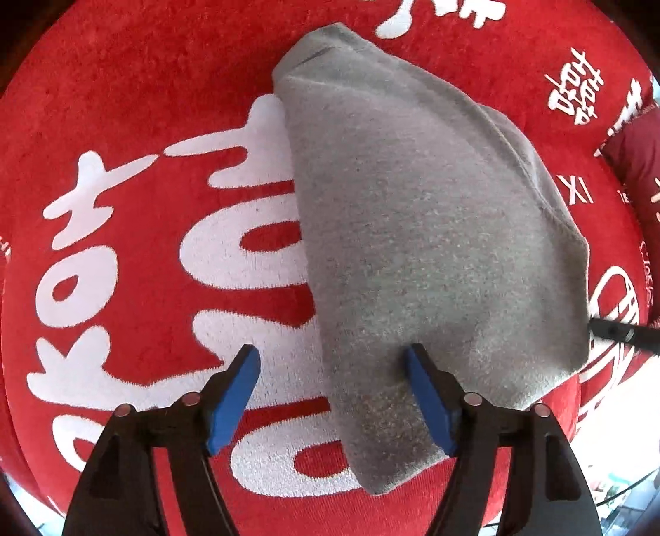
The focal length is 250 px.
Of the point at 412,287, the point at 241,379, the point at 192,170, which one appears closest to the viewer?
the point at 241,379

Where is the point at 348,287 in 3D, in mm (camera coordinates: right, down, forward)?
(8, 4, 124)

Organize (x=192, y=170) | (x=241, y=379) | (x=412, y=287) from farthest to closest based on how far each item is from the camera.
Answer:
(x=192, y=170) → (x=412, y=287) → (x=241, y=379)

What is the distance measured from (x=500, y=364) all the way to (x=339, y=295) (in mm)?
104

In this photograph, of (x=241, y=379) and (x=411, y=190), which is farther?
(x=411, y=190)

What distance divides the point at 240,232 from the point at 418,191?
0.119m

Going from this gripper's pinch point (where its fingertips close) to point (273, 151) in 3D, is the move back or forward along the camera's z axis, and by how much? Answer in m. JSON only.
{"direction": "forward", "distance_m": 0.053}

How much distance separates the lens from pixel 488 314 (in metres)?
0.126

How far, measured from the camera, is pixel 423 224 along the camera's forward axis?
0.131m

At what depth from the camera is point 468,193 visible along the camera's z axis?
0.144 meters

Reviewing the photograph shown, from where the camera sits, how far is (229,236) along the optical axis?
16.6cm

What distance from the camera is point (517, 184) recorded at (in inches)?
6.34

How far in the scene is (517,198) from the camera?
6.14 inches

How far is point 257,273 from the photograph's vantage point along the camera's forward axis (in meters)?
0.163

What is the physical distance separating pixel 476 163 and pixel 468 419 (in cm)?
17.8

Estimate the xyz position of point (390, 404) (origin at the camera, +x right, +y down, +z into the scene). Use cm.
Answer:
(2.7, 5.8, 10.7)

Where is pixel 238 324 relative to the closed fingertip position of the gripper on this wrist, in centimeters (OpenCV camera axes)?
(-6.0, -0.6, 2.4)

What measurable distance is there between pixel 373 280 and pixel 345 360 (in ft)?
0.134

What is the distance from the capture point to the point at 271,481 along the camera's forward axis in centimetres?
13.2

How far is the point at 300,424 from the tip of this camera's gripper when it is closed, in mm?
64

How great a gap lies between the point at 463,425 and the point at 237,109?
275 millimetres

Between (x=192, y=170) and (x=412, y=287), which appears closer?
(x=412, y=287)

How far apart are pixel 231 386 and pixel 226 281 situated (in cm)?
9.3

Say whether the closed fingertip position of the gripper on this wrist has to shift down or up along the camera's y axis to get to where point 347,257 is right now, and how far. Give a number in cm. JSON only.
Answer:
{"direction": "up", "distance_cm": 4.6}

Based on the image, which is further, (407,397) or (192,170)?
(192,170)

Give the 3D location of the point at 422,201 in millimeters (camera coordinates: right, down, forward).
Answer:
(52, -45, 134)

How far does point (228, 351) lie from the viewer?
150mm
